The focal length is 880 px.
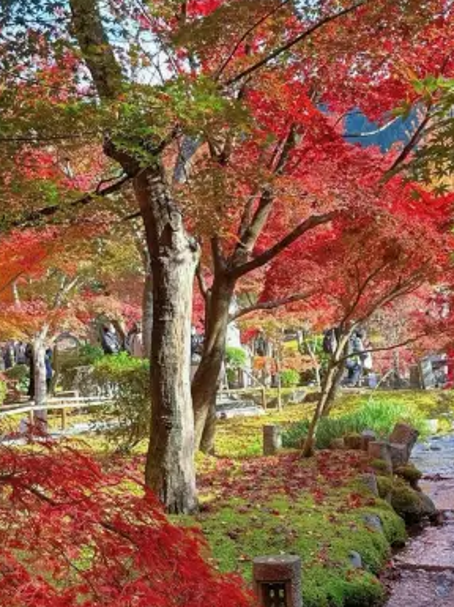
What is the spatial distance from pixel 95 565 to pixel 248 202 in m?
7.88

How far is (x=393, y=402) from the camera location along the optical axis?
27.7 m

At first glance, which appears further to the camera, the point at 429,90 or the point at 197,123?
the point at 197,123

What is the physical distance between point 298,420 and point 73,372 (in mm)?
13573

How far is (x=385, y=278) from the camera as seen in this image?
16.3 metres

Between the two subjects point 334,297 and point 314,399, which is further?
point 314,399

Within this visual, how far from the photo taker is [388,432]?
20567 mm

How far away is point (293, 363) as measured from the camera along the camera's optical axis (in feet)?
131

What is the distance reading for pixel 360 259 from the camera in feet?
52.0

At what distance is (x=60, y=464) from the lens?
5.70 metres

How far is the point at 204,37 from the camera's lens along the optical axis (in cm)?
803

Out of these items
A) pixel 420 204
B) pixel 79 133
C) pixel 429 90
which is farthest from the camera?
pixel 420 204

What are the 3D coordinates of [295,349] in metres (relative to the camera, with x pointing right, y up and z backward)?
(2.88, -1.93, -36.77)

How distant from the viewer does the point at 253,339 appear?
4276cm

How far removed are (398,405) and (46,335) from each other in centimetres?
1060

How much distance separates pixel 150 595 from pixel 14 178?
10.6 feet

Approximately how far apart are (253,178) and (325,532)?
4535 mm

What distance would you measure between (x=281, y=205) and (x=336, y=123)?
109 inches

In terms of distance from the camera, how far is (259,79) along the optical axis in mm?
10067

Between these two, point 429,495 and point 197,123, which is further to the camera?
point 429,495

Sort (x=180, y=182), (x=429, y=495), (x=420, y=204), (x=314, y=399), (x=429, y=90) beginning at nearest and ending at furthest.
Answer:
(x=429, y=90), (x=180, y=182), (x=420, y=204), (x=429, y=495), (x=314, y=399)

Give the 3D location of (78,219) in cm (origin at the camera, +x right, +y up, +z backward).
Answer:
(-167, 91, -1049)

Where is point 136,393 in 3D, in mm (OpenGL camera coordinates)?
(-1805, -1823, -17782)
